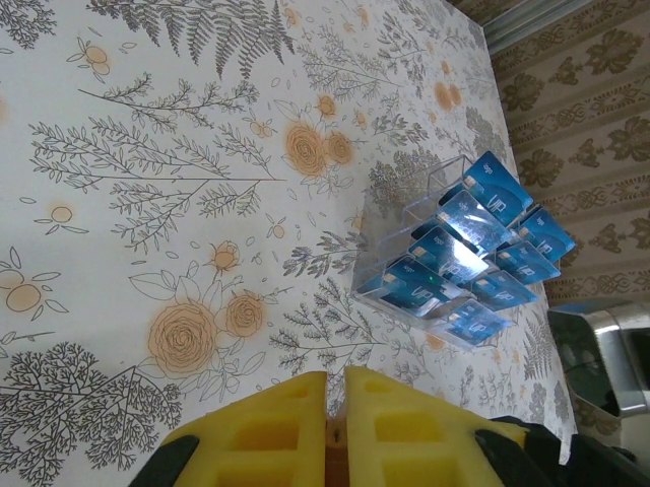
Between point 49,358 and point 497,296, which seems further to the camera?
point 497,296

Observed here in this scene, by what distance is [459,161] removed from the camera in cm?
30.0

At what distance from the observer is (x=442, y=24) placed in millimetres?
560

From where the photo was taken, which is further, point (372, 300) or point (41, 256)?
point (372, 300)

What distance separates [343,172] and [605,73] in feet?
1.742

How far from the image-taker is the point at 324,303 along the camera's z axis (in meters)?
0.301

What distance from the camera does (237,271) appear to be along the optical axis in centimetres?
25.4

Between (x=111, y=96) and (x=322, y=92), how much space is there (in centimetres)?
18.0

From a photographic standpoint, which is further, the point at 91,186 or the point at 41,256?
the point at 91,186

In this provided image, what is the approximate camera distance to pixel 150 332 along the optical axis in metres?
0.211

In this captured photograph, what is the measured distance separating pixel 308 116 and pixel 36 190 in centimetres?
20.4

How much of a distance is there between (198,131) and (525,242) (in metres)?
0.286

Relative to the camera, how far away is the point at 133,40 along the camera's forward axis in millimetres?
235

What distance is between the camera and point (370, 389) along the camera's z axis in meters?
0.081

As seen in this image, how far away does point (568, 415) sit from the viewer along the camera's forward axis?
60.9cm

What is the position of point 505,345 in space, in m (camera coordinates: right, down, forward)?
(0.226, 0.130, 0.503)

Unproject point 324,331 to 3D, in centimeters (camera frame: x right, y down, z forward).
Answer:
(-0.3, 6.5, 29.6)

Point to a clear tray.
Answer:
(410, 207)
